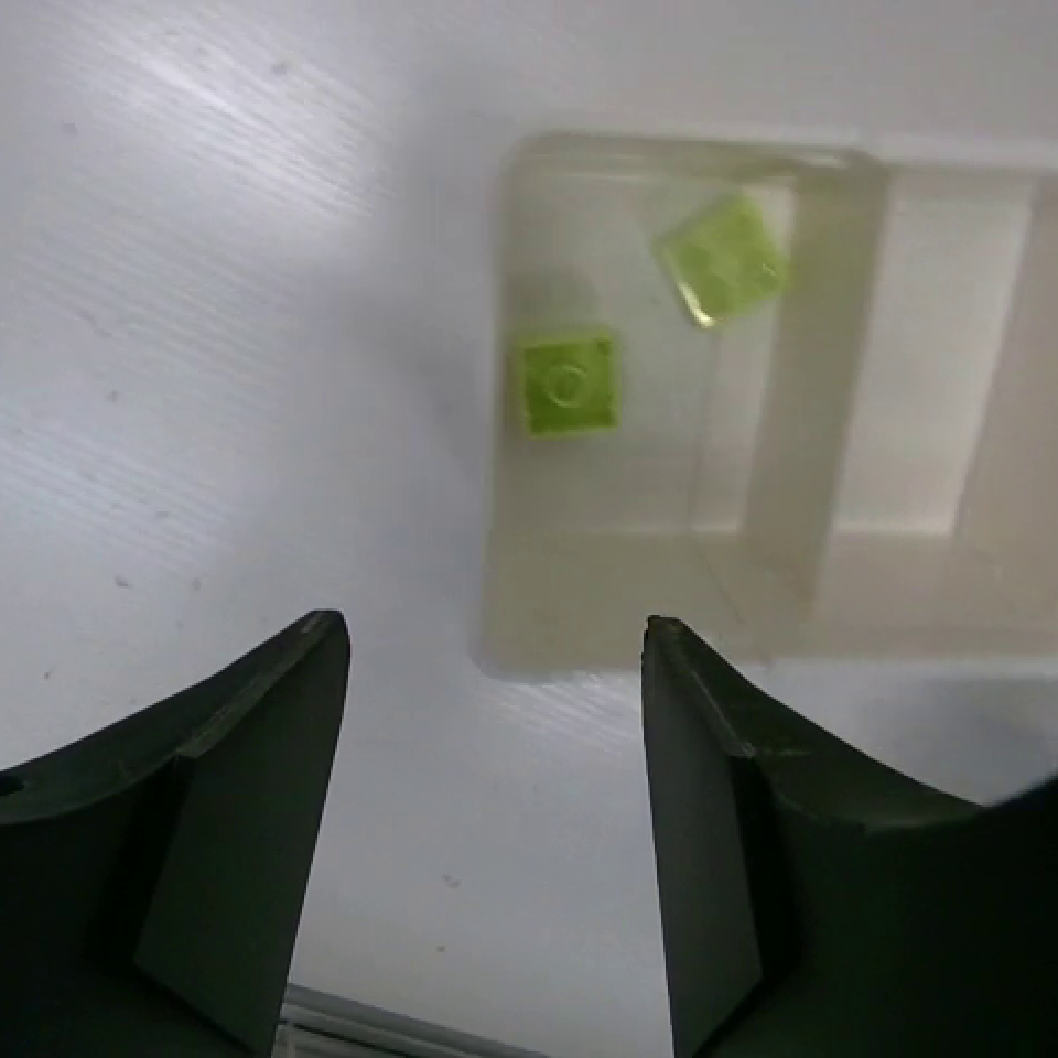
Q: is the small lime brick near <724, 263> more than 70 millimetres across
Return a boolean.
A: false
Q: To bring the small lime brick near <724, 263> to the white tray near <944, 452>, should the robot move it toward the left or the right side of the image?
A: right
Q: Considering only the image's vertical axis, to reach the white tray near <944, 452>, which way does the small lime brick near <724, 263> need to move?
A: down
